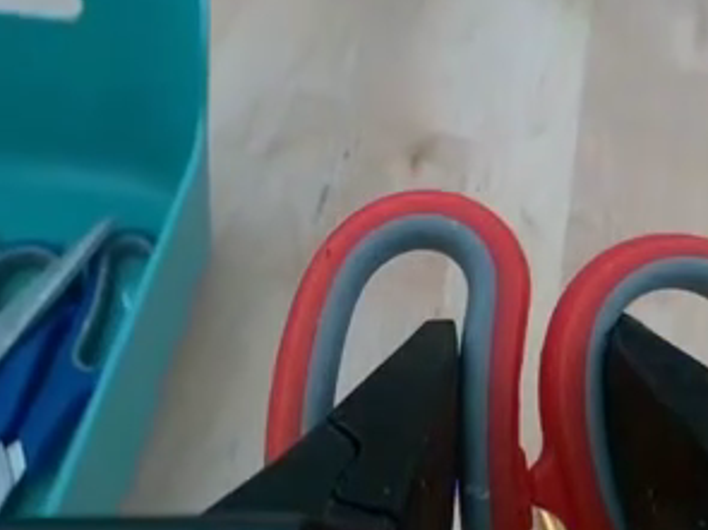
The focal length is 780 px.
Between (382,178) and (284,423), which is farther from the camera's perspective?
(382,178)

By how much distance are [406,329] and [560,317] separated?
20.7 cm

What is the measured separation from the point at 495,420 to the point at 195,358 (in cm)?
22.2

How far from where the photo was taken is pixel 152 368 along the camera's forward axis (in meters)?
0.274

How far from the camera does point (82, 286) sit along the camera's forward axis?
31.3 cm

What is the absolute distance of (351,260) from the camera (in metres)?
0.110

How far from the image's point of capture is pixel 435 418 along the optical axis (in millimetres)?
78

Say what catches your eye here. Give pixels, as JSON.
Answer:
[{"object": "red-handled scissors", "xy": [466, 288]}]

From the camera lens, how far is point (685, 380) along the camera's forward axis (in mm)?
80

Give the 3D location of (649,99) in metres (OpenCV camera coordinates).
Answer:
(0.150, -0.084, 0.375)

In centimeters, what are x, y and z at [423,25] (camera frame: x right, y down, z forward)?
(3.8, -13.1, 41.4)

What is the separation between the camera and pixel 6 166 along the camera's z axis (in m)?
0.354

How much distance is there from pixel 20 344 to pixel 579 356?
0.246 metres

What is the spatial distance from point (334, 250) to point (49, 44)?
23.9 cm

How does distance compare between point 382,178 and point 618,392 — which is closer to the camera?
point 618,392

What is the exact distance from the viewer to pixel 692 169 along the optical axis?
1.141 ft

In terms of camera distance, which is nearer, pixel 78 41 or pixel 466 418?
pixel 466 418

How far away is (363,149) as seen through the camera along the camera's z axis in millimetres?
362
